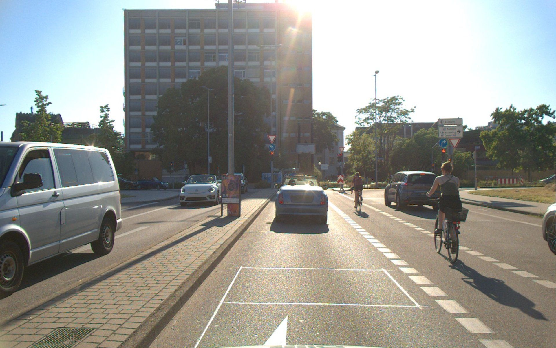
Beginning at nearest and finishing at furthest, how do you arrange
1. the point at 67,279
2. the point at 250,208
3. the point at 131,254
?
the point at 67,279
the point at 131,254
the point at 250,208

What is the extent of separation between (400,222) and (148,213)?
939 cm

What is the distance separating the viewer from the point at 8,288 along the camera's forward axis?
19.4ft

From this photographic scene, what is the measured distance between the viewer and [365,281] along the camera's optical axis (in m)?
6.64

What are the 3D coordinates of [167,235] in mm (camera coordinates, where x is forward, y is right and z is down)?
(10959, -2689, 1443)

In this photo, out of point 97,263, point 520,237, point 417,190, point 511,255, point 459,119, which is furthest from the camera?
point 459,119

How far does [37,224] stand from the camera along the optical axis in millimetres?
6371

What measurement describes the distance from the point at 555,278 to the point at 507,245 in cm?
346

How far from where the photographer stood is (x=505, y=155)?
69957 mm

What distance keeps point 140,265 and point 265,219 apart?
8.42m

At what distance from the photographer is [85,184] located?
25.8 ft

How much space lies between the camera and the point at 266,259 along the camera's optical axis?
8390mm

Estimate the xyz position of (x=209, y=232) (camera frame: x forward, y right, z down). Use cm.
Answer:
(1069, -168, 133)

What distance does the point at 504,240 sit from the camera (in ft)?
36.7

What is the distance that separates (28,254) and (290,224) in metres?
8.40

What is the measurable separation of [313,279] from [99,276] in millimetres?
2919

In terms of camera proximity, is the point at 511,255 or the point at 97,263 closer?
the point at 97,263

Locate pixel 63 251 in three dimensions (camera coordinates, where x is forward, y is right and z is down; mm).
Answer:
(7033, -3295, 1152)

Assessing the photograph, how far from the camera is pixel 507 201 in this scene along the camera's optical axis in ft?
78.1

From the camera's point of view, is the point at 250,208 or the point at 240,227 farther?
the point at 250,208

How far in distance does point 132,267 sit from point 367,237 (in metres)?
6.28

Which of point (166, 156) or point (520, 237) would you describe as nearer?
point (520, 237)

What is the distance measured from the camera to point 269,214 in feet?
55.0
